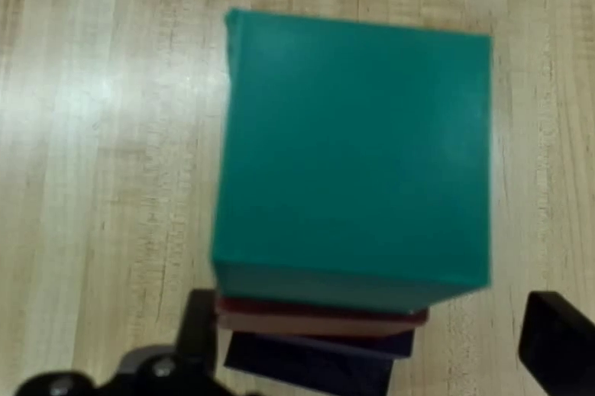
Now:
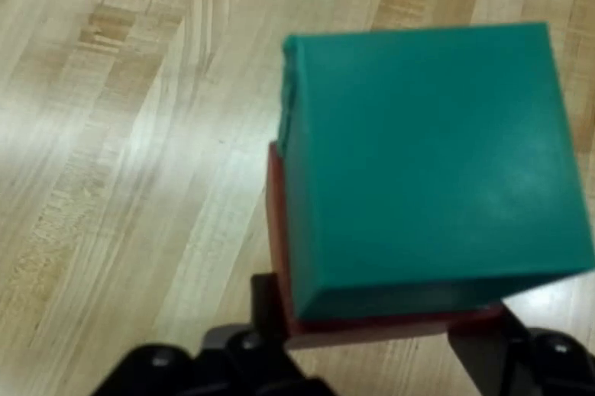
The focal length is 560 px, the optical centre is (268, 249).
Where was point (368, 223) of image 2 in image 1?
moved
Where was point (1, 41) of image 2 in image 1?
out of view
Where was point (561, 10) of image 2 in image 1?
out of view
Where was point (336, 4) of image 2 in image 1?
out of view
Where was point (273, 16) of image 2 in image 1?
out of view
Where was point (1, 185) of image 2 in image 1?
out of view
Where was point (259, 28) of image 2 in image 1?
out of view
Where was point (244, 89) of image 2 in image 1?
out of view
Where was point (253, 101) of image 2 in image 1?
out of view
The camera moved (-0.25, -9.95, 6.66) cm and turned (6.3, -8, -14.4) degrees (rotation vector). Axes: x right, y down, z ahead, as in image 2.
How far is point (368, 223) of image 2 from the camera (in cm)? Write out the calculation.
In image 1: it moved, so can't triangulate
Depth: about 8.8 cm
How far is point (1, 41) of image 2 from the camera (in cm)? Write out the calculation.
In image 1: out of view, so can't triangulate
Depth: about 32.2 cm
